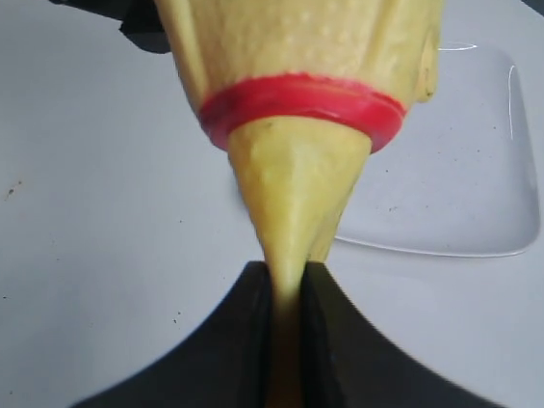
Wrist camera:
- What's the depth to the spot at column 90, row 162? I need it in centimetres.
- roughly 40.1cm
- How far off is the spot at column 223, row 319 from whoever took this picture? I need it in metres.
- roughly 0.087m
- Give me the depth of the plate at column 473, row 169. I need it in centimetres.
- roughly 40.5cm
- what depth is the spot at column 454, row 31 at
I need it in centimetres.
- roughly 49.1cm
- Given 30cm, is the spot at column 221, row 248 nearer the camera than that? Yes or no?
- no
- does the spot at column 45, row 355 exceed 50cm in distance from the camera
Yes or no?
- no
